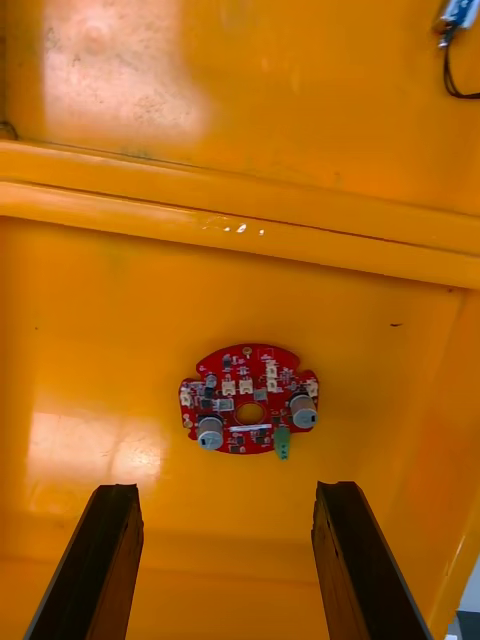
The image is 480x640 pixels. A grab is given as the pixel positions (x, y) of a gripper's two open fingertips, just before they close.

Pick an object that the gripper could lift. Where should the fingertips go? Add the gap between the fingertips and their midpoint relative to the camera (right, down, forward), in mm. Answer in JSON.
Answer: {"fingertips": [[189, 353], [324, 363]], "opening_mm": 90, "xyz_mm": [18, 32, 259]}

